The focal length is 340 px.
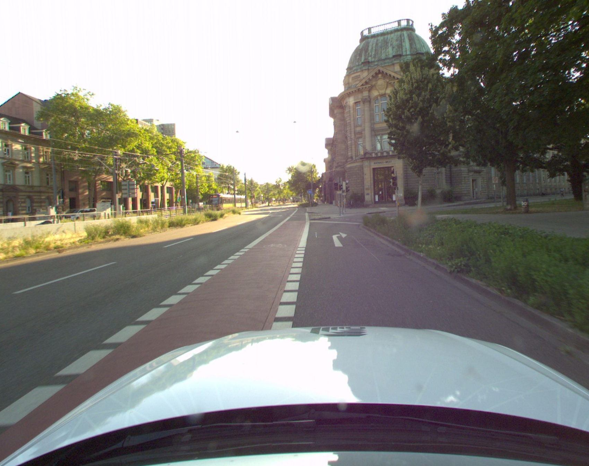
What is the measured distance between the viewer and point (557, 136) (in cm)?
1396

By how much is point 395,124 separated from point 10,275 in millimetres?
14017

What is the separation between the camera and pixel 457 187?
46.9 meters

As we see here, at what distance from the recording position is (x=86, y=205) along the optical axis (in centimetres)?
6956

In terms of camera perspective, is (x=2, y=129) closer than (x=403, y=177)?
No

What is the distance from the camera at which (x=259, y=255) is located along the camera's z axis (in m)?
10.1

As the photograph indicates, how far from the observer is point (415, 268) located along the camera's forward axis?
7409 millimetres

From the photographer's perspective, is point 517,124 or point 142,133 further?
point 142,133

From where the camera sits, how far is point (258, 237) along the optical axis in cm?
1517

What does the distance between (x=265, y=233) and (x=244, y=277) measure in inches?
404

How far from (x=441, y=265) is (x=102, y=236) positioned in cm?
1414

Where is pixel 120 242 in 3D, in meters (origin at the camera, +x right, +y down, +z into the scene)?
(-7.21, 0.32, 15.39)

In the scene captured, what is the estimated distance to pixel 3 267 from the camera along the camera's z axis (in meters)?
10.1

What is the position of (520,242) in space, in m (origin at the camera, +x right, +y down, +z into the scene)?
(4.56, 0.19, 6.32)

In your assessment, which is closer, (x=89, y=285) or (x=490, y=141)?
(x=89, y=285)

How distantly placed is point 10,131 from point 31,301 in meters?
63.9

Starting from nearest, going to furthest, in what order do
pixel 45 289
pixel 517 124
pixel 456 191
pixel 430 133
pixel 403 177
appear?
pixel 45 289
pixel 517 124
pixel 430 133
pixel 403 177
pixel 456 191

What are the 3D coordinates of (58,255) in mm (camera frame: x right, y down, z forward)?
(-7446, 644, 11962)

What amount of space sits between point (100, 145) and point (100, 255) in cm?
4852

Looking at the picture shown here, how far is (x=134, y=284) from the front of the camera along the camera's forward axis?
281 inches

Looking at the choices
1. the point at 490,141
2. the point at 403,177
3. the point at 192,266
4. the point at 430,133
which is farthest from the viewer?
the point at 403,177

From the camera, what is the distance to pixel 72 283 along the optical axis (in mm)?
7671

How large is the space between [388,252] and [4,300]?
843 centimetres
